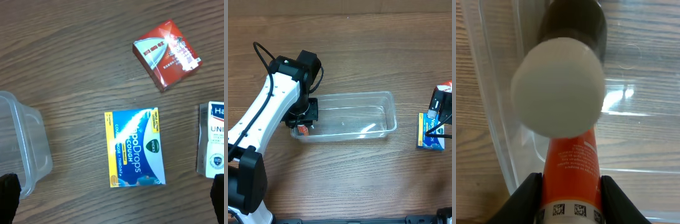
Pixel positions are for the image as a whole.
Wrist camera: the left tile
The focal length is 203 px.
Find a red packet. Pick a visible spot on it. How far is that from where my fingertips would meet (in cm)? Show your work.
Where the fingertips would meet: at (112, 185), depth ≈ 9.5 cm
Red packet: at (167, 54), depth ≈ 30.8 cm
Ahead = object depth - fingertip depth = 30.8 - 9.5 = 21.3 cm
Right of the fingertips ≈ 8.4 cm
Down from the fingertips ≈ -12.2 cm
Straight-line distance = √(ahead² + right² + down²) = √(21.3² + 8.4² + (-12.2)²) = 25.9 cm
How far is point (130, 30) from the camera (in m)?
0.35
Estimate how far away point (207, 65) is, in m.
0.33
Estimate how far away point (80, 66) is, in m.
0.35
